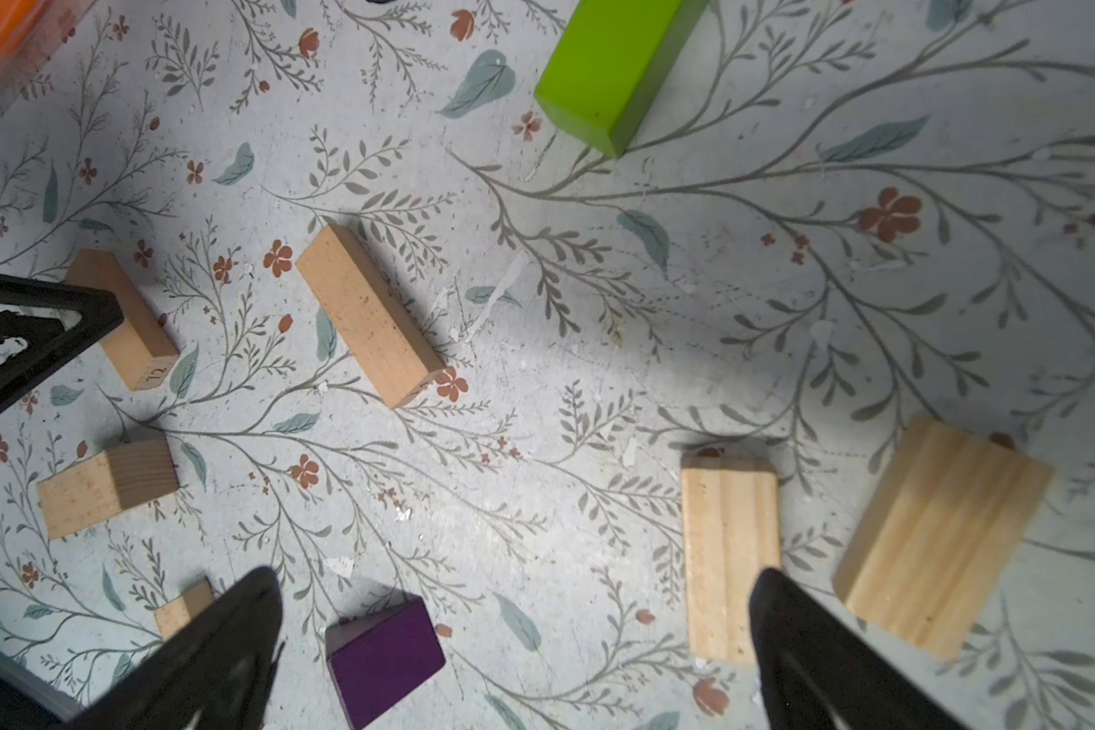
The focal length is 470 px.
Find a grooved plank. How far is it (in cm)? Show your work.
Location: (727, 554)
Opposite edges: (685, 559), (781, 555)
Span in pixels = sqrt((781 - 685)**2 + (559 - 555)**2) = 96 px
True span ~ 2.9 cm
Distance from the camera = focal length * true span / span in pixels = 470 * 2.9 / 96 = 14.2 cm
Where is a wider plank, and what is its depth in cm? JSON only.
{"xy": [938, 540], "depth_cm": 13.5}
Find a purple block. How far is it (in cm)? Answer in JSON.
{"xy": [382, 661], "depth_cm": 19.4}
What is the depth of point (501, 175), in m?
0.19
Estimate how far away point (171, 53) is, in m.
0.24
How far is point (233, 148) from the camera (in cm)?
23.3
